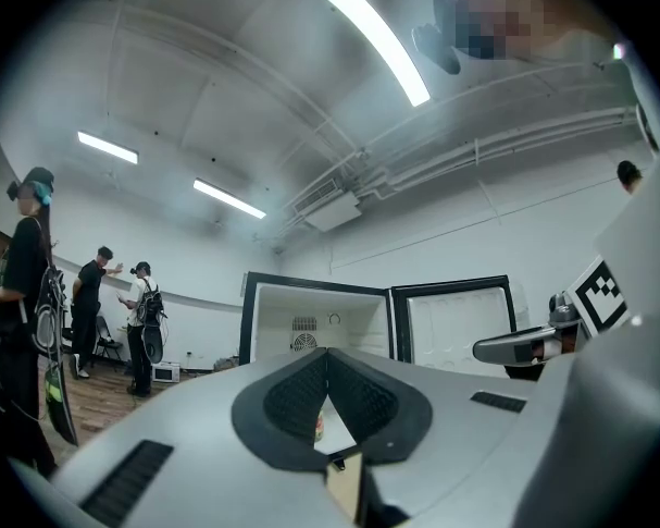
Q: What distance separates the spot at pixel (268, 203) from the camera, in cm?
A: 319.5 cm
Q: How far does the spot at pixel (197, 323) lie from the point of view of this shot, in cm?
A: 261.9 cm
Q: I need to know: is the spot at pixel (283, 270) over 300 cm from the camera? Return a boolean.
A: true
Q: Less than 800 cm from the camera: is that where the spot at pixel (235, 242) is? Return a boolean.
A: true
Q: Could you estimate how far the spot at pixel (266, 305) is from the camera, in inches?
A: 20.1 in
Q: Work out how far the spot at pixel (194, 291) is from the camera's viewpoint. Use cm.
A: 270.9 cm
